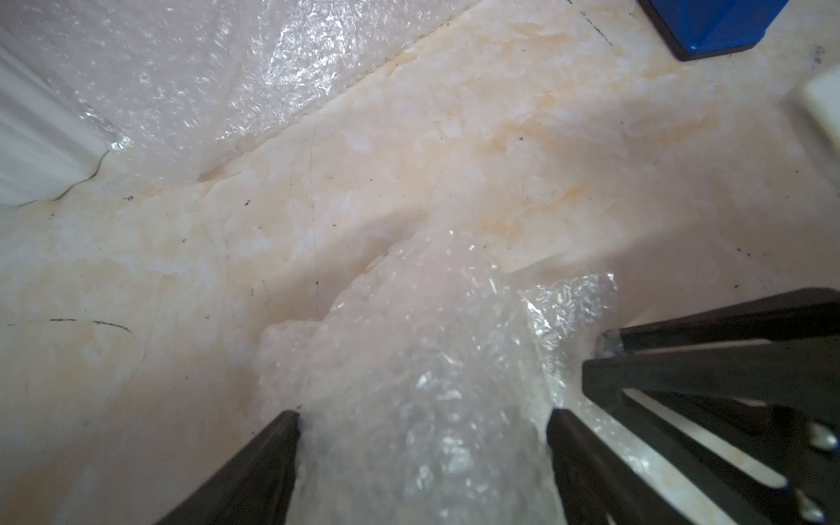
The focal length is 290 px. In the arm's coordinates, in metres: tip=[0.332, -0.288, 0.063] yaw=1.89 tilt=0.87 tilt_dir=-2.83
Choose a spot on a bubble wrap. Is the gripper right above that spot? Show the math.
Bubble wrap: pixel (194, 75)
Where the gripper would land: (423, 415)
Offset right in the image ≈ -0.118 m
Offset up in the image ≈ 0.152 m
Image right, in the arm's axes = (cos(yaw), sin(yaw)) = (cos(1.89), sin(1.89)) = (-0.314, 0.949)
Image up, in the arm's axes = (-sin(yaw), cos(yaw)) = (-0.949, -0.314)
Move = offset right × image right + offset up × image up = -0.118 × (-0.314, 0.949) + 0.152 × (-0.949, -0.314) = (-0.107, -0.160) m
Target = tip + move = (0.332, -0.288) + (-0.107, -0.160) = (0.225, -0.448) m
Length of the move = √((-0.107)² + (-0.160)²) = 0.192 m
Lined up (within 0.02 m)? 0.192 ≥ 0.02, so no
